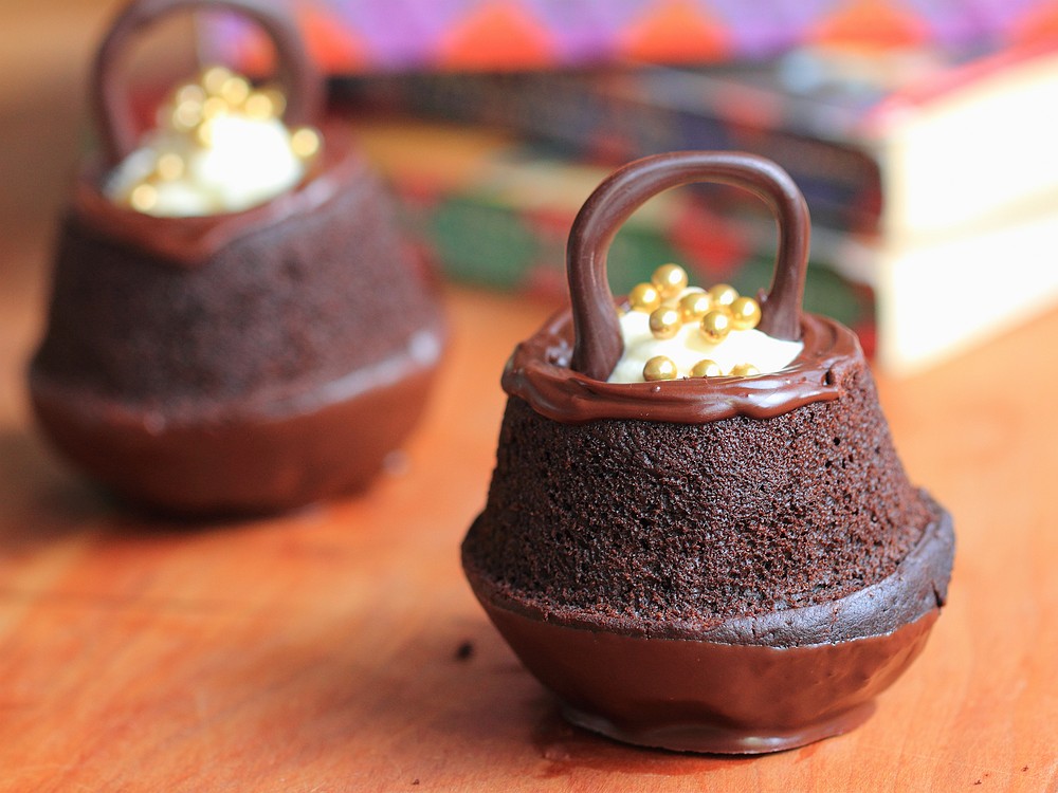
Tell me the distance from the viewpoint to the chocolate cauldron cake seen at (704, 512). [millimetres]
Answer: 298 mm
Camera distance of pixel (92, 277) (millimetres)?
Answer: 388 mm
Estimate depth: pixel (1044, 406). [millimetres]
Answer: 431 mm
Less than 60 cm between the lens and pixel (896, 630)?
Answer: yes
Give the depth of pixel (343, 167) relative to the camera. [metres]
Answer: 0.403 m
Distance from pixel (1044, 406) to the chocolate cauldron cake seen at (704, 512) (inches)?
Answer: 6.1 in
